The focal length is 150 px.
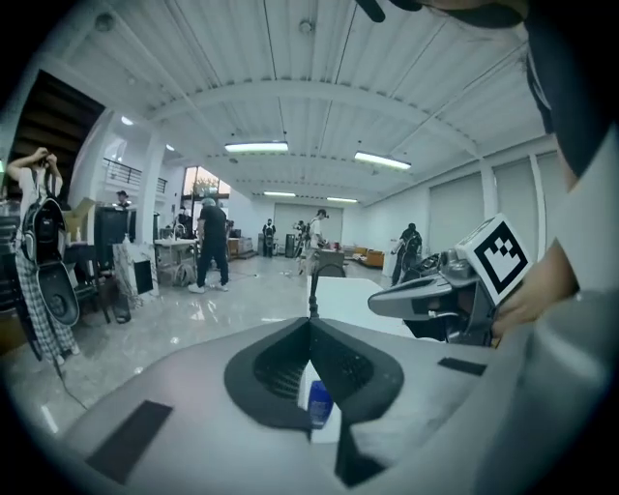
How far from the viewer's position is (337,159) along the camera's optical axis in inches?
127.68

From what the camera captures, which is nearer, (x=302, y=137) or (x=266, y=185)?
(x=302, y=137)

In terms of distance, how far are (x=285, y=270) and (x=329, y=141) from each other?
11.115 ft

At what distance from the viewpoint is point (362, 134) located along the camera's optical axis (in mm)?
2213

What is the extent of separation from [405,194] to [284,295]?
15.256 feet

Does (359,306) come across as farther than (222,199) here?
No

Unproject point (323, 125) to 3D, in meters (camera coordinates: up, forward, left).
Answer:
(2.107, 2.082, -0.258)

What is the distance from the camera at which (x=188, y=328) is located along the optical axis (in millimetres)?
1205

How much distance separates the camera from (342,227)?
5.387 m

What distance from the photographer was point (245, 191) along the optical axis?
4.779m

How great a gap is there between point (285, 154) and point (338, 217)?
2.941 meters

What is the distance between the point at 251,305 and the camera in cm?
198.9

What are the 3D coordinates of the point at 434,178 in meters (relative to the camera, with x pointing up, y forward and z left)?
(1.849, 2.978, -3.372)

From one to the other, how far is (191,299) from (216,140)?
3122mm

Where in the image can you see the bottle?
(319,405)

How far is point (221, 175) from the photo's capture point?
384.2 centimetres

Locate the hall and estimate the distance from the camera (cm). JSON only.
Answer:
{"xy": [211, 247], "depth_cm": 199.5}

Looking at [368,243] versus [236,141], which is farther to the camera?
[368,243]

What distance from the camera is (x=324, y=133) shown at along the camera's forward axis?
2.330 metres
